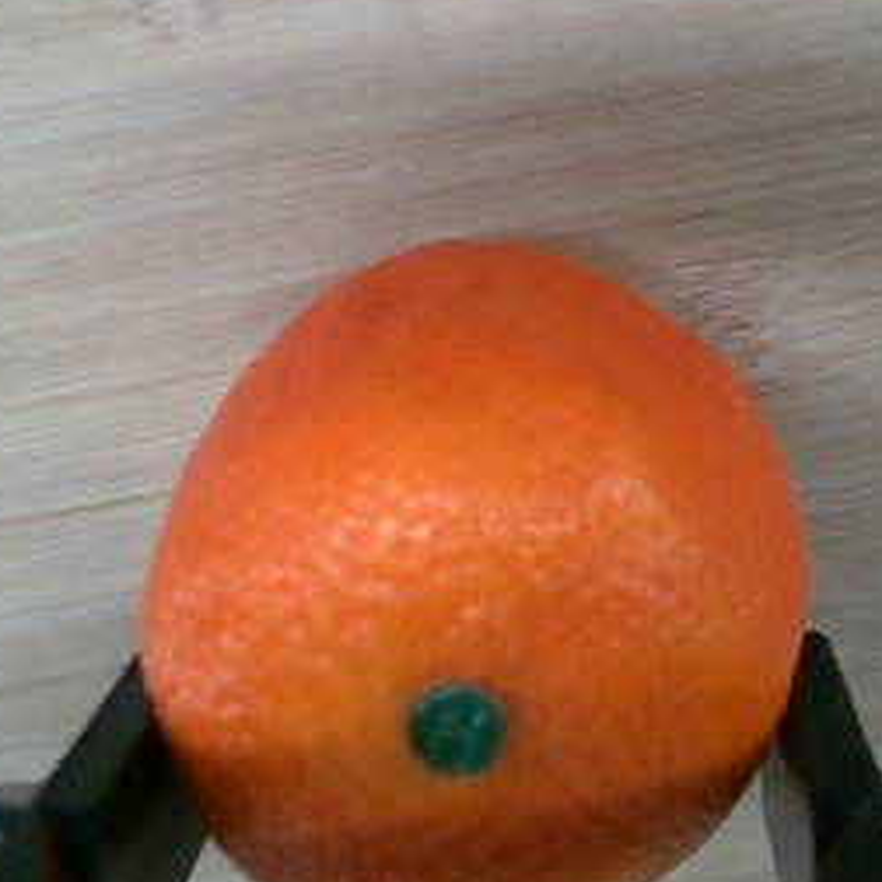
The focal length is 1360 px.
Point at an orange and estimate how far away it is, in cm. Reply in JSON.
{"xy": [481, 579], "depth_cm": 11.8}
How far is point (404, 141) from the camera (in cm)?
16.1
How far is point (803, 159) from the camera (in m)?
0.162
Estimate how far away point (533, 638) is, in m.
0.119
